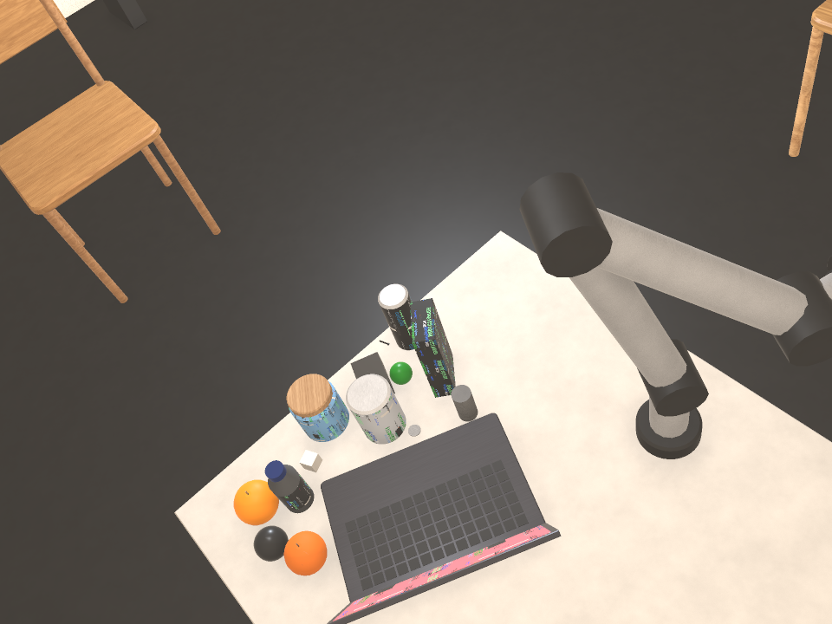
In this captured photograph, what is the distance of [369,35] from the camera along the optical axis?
3163 mm

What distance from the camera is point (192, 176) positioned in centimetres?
288.8

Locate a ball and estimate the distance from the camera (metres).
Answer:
(400, 373), 1.328 metres

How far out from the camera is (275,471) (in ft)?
3.877

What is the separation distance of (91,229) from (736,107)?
225.0cm

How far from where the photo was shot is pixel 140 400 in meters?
2.313

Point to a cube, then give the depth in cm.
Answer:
(310, 461), 128.2 cm

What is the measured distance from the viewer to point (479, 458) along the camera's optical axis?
1229 mm

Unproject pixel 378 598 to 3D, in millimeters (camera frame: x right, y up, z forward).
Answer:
(-49, -375, 1020)

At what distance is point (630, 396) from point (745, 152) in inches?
55.42

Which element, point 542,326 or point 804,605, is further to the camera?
point 542,326

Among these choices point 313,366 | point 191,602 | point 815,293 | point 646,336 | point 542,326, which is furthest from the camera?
point 313,366

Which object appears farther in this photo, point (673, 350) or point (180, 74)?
point (180, 74)

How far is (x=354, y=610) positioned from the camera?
0.984 meters

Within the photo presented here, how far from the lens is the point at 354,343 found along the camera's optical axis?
225.2 cm

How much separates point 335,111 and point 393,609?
7.081 feet

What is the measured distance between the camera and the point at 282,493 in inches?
47.13

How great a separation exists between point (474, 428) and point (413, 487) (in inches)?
5.36

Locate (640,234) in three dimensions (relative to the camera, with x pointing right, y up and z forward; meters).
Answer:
(0.228, 0.079, 0.790)
